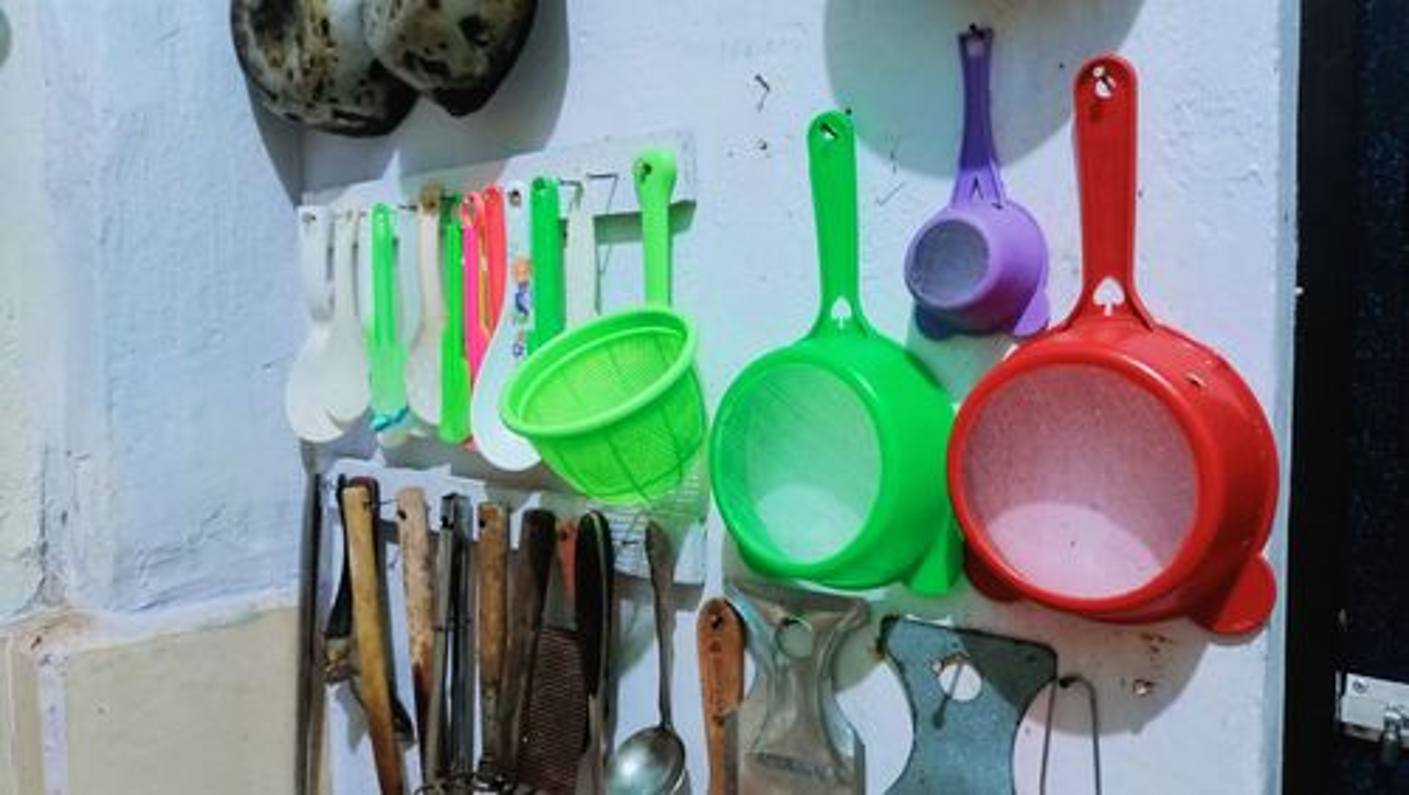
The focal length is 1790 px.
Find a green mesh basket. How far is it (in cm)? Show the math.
Position in the image: (618, 381)
Endpoints: (593, 497), (672, 156)
Apparent size = sqrt((672 - 593)^2 + (497 - 156)^2) = 350 px
True size: about 24.5 cm
Depth = focal length * true size / apparent size = 1790 * 24.5 / 350 = 125.3 cm
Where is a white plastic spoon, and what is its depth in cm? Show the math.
Position in the image: (505, 348)
Endpoints: (497, 466), (519, 184)
Apparent size = sqrt((519 - 497)^2 + (466 - 184)^2) = 283 px
True size: about 21.9 cm
Depth = focal length * true size / apparent size = 1790 * 21.9 / 283 = 138.5 cm
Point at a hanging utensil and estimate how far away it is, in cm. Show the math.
Position in the image: (1120, 435)
Endpoints: (1080, 74), (1137, 621)
Apparent size = sqrt((1137 - 1080)^2 + (621 - 74)^2) = 550 px
True size: about 31.8 cm
Depth = focal length * true size / apparent size = 1790 * 31.8 / 550 = 103.5 cm
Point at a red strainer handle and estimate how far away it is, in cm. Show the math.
Position in the image: (1108, 187)
Endpoints: (1106, 57), (1111, 314)
Apparent size = sqrt((1111 - 1106)^2 + (314 - 57)^2) = 257 px
True size: about 15.1 cm
Depth = focal length * true size / apparent size = 1790 * 15.1 / 257 = 105.2 cm
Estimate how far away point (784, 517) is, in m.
1.165
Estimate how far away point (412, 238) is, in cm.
150.3
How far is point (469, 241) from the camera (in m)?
1.427
